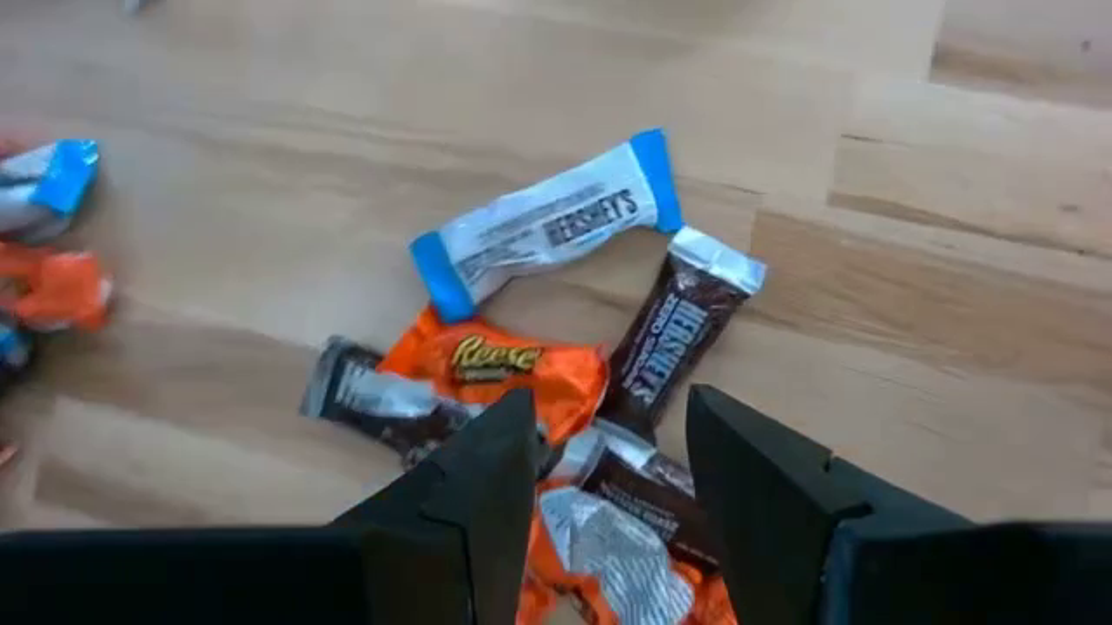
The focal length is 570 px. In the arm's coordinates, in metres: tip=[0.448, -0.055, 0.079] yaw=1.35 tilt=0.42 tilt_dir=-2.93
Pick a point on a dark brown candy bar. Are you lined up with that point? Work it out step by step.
Dark brown candy bar: at (708, 278)
Where the gripper would land: (641, 373)
Gap right in the image ≈ 0.023 m
Gap up in the image ≈ 0.032 m
Image right, in the arm's axes = (cos(yaw), sin(yaw)) = (cos(1.35), sin(1.35)) = (0.219, 0.976)
Image up, in the arm's axes = (-sin(yaw), cos(yaw)) = (-0.976, 0.219)
Move = gap right × image right + gap up × image up = 0.023 × (0.219, 0.976) + 0.032 × (-0.976, 0.219) = (-0.026, 0.029) m
Target = tip + move = (0.448, -0.055) + (-0.026, 0.029) = (0.422, -0.026) m
Length of the move = √((-0.026)² + 0.029²) = 0.039 m
Lined up (within 0.02 m)? 0.039 ≥ 0.02, so no
